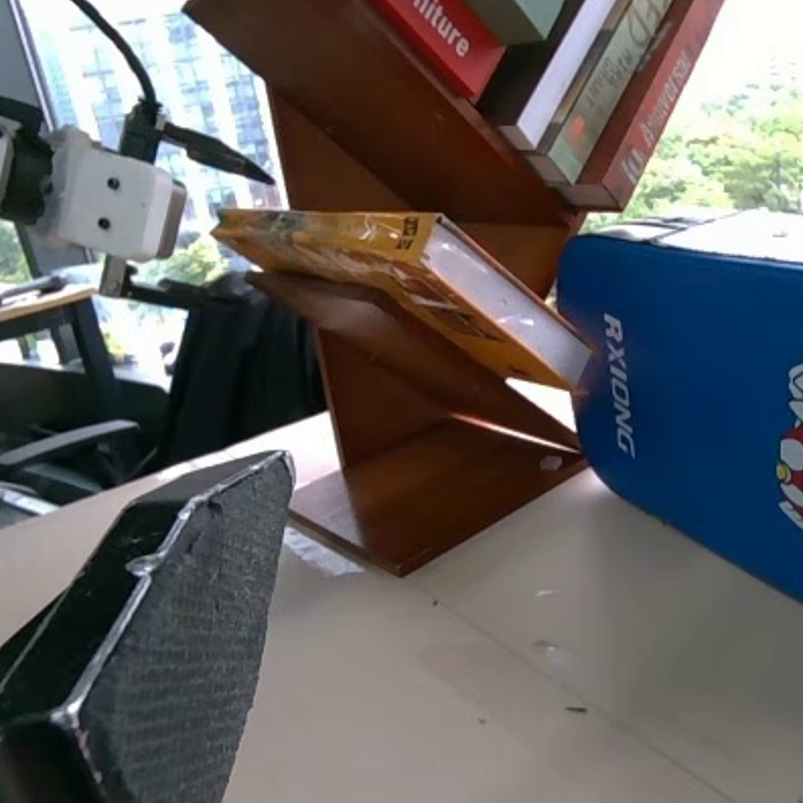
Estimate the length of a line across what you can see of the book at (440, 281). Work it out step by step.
Physical size ≈ 18.2 cm
Edges: (287, 211), (589, 349)
Size in the image = √((589 - 287)² + (349 - 211)²) = 332 px
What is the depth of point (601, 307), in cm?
45.4
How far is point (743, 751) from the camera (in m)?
0.325
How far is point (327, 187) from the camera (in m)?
0.573
